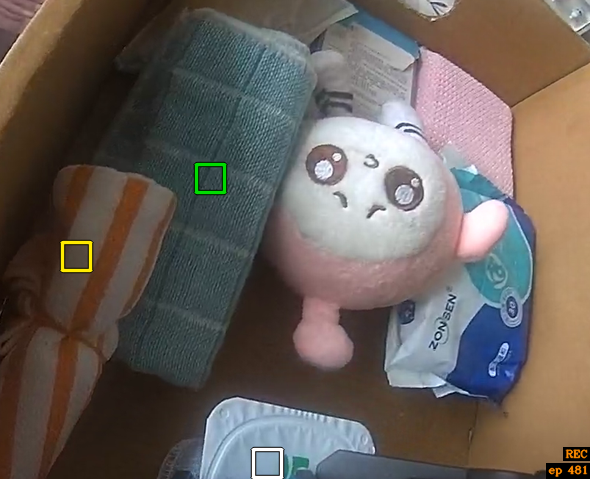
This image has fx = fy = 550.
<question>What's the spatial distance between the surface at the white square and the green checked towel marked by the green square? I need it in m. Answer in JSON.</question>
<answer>{"value_m": 0.109}</answer>
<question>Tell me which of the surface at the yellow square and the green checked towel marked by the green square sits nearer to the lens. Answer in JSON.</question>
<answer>{"value": "surface at the yellow square"}</answer>
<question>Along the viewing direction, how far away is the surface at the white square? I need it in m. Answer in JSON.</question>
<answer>{"value_m": 0.145}</answer>
